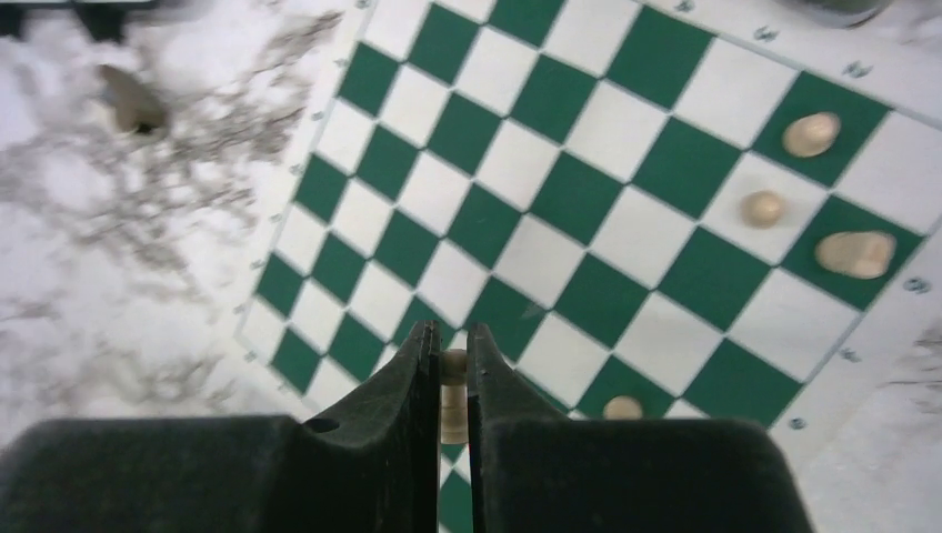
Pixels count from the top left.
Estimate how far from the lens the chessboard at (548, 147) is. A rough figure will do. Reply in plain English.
It's about 25 cm away.
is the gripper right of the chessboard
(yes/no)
No
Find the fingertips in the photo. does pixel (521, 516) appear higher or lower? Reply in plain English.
Pixel (521, 516) is lower in the photo.
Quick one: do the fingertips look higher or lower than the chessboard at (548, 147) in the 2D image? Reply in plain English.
In the 2D image, the fingertips appear lower than the chessboard at (548, 147).
